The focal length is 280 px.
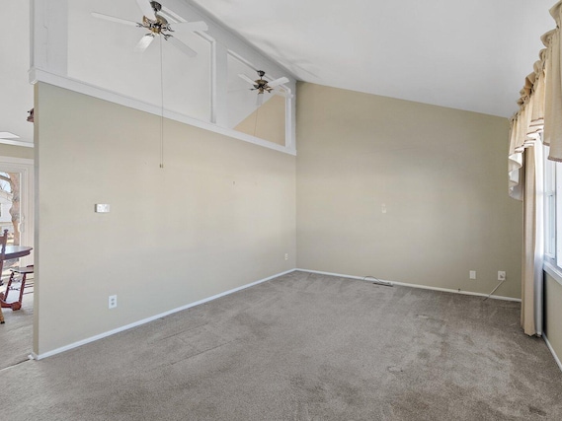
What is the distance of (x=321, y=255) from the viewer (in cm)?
546

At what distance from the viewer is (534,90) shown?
2.10m

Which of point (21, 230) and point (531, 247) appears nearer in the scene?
point (531, 247)

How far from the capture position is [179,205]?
139 inches

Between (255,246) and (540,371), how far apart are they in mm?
3561

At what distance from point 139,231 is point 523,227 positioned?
4.11 meters

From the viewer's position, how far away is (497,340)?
2.73 meters

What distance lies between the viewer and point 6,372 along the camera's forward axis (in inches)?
85.8

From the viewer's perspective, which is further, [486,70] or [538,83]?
[486,70]

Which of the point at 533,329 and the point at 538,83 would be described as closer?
the point at 538,83

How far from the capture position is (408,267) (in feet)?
15.2

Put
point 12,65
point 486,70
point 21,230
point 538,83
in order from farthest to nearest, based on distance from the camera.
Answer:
point 21,230 > point 12,65 > point 486,70 > point 538,83

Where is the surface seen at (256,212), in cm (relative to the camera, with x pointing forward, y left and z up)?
(478, 42, -3)

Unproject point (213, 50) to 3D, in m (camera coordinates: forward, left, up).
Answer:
(3.97, 0.95, 2.24)

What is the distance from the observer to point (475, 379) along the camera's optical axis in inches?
83.9

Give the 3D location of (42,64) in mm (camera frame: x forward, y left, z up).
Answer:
(2355, 1999, 1226)

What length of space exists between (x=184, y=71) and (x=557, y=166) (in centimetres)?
463

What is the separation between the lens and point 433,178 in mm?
4407

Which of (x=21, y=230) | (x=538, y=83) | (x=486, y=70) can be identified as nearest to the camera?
(x=538, y=83)

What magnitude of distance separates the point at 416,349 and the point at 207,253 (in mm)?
2669

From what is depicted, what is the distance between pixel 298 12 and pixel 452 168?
3.05 meters

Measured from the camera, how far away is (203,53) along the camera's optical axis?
4.21 metres

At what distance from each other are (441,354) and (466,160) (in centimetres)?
289
